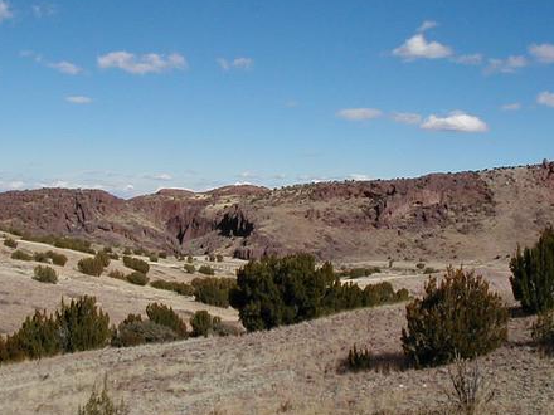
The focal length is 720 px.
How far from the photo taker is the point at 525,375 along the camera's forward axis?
457 inches

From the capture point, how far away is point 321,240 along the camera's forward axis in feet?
256

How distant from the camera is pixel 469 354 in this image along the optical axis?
44.3ft

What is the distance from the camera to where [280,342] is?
60.7 ft

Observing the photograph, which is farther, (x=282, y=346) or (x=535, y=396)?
(x=282, y=346)

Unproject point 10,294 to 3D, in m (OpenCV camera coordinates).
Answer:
(-11.35, 3.73, 30.77)

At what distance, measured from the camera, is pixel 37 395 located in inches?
642

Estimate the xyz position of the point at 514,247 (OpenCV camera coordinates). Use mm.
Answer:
(23066, 3854, 70206)

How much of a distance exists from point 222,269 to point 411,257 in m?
23.6

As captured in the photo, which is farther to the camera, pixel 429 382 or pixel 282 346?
pixel 282 346

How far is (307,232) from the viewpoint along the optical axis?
79.1 m

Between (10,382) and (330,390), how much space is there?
9362 mm

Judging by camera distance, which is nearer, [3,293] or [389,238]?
[3,293]

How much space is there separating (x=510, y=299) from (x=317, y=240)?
2159 inches

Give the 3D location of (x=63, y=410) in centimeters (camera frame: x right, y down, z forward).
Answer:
(-436, 415, 1480)

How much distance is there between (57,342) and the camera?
23081 mm

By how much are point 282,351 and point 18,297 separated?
57.1 ft

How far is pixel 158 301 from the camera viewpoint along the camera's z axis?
119ft

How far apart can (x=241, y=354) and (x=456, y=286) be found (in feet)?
19.9

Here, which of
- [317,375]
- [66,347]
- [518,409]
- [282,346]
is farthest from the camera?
[66,347]

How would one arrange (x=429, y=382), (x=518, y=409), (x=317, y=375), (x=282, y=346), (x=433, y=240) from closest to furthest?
(x=518, y=409), (x=429, y=382), (x=317, y=375), (x=282, y=346), (x=433, y=240)

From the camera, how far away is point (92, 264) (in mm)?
42315

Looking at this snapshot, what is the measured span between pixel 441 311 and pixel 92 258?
1322 inches
